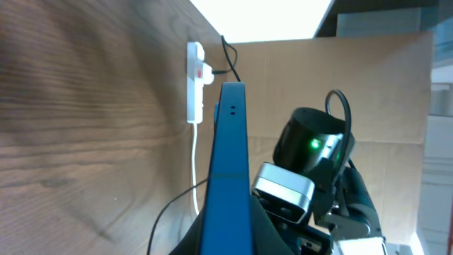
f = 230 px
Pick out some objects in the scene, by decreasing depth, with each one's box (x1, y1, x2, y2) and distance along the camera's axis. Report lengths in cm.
- brown cardboard sheet: [248, 137, 423, 244]; 89.5 cm
- brown cardboard sheet: [234, 33, 432, 144]; 85.8 cm
- white power strip: [187, 42, 214, 215]; 56.9 cm

